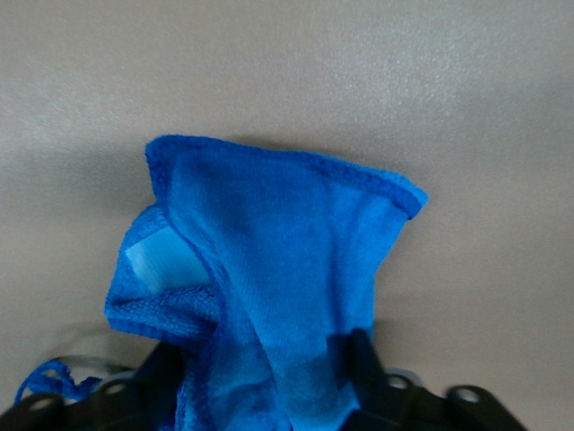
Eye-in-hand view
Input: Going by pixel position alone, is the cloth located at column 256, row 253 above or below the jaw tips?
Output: Above
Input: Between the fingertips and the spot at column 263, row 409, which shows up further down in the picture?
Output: The spot at column 263, row 409
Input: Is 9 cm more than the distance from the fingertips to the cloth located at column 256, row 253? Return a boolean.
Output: True
